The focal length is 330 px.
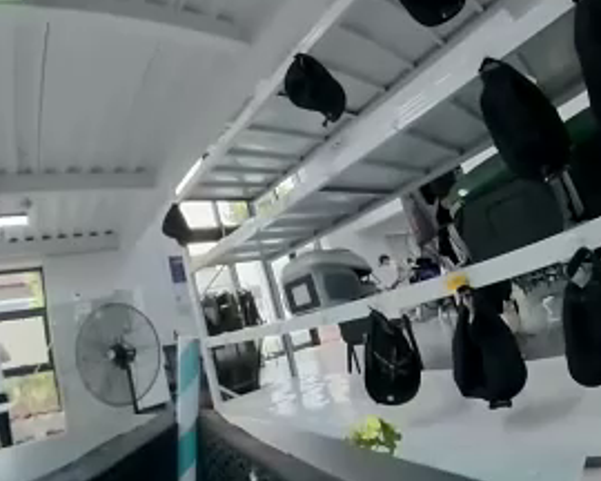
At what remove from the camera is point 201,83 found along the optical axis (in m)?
2.388

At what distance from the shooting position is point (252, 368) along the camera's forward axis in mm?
2370

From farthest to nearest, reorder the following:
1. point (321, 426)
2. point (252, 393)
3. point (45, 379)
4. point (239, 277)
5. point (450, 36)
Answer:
point (239, 277) → point (45, 379) → point (252, 393) → point (450, 36) → point (321, 426)

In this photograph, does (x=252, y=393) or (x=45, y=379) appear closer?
(x=252, y=393)

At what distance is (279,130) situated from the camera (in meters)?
1.576

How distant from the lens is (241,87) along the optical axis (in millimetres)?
2216

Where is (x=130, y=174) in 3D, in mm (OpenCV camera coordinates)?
(-1699, -702, 3105)

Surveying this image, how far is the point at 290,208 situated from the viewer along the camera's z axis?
4.051 feet

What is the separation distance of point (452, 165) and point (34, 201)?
374.2 centimetres

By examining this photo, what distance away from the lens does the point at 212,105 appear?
2463mm

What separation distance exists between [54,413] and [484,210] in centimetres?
478.6

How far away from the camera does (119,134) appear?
2520 millimetres

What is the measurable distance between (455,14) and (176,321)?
190.68 inches

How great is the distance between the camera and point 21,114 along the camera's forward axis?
1.795 meters

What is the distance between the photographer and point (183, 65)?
2144 millimetres

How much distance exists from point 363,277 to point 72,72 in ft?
7.029

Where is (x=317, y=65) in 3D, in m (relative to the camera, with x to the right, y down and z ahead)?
(0.074, -0.534, 1.014)

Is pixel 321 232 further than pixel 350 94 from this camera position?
Yes

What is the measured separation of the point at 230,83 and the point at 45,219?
295.9 cm

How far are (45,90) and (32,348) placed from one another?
3484 mm

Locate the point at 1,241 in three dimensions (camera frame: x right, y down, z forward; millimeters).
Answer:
(-3978, -12, 3348)

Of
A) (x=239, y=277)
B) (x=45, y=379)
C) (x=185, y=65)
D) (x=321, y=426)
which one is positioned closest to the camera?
(x=321, y=426)

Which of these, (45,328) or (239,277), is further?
(239,277)
